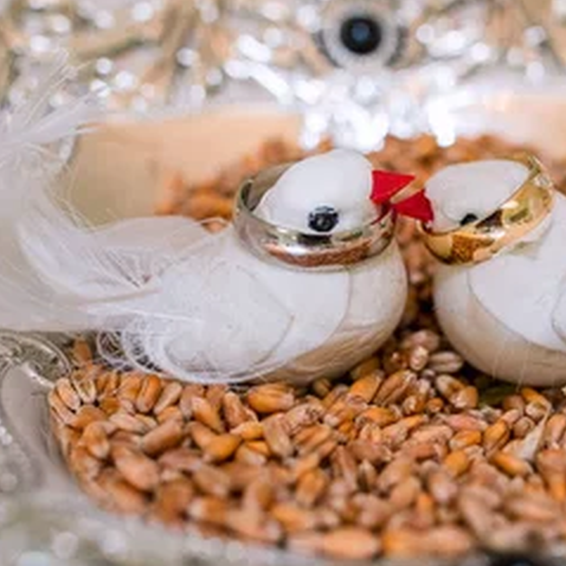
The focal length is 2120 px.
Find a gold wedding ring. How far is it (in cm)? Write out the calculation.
Location: (498, 221)
Edge pixels: (436, 259), (552, 185)
Apparent span = √((552 − 436)² + (259 − 185)²) = 138 px
Physical span ≈ 2.1 cm
Depth = focal length × physical span ÷ apparent span = 2120 × 2.1 ÷ 138 = 32.3 cm
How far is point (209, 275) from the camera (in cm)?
32.9
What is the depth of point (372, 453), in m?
0.315
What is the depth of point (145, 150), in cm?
38.9
